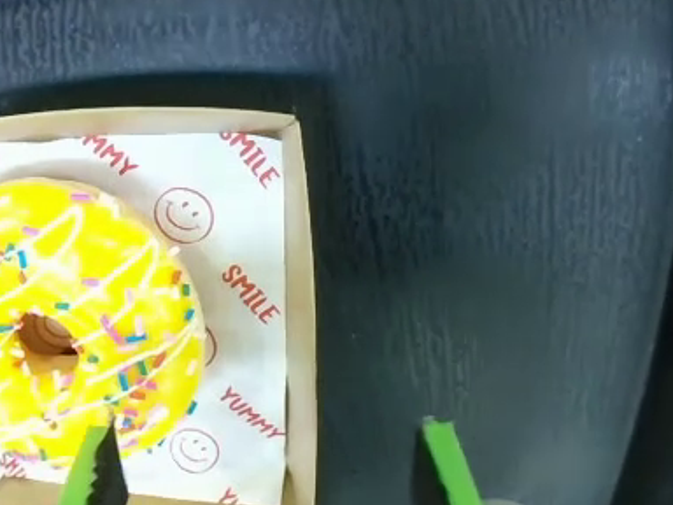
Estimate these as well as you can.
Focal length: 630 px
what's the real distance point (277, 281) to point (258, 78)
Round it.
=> 2 inches
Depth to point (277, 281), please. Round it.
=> 7 inches
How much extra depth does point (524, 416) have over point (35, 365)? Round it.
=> 2 inches
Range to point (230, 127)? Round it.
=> 6 inches
